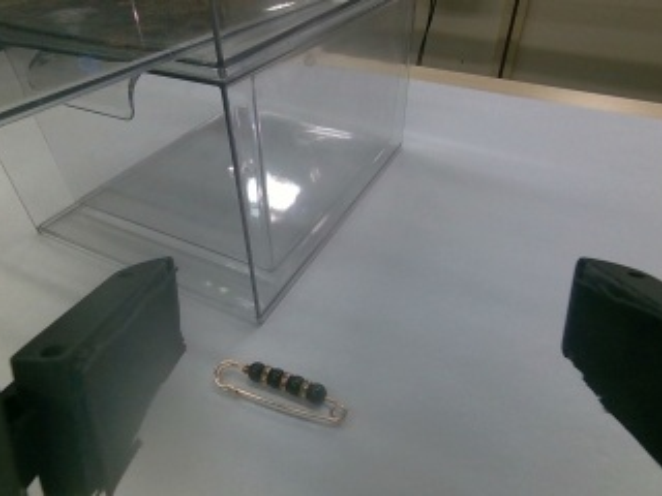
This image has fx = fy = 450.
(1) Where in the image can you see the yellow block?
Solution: There isn't a yellow block in this view.
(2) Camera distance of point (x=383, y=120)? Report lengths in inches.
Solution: ~11.0 inches
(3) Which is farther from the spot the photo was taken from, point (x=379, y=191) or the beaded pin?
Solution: Point (x=379, y=191)
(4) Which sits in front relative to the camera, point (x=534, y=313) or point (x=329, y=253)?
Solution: Point (x=534, y=313)
